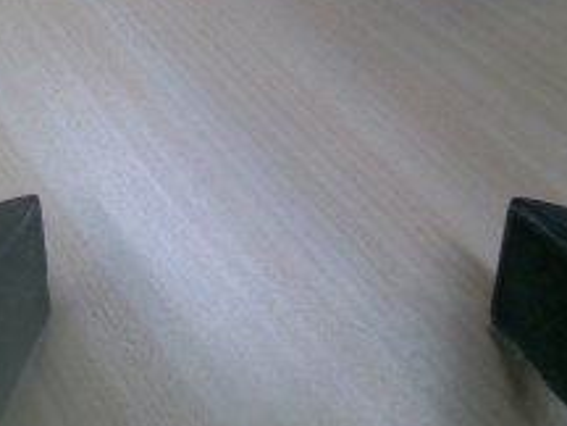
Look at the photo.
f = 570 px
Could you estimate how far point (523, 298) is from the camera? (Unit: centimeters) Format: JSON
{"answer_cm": 8.6}

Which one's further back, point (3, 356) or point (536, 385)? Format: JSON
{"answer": "point (536, 385)"}

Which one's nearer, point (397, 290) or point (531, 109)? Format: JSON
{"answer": "point (397, 290)"}

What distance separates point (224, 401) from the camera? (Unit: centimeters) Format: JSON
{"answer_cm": 9.5}

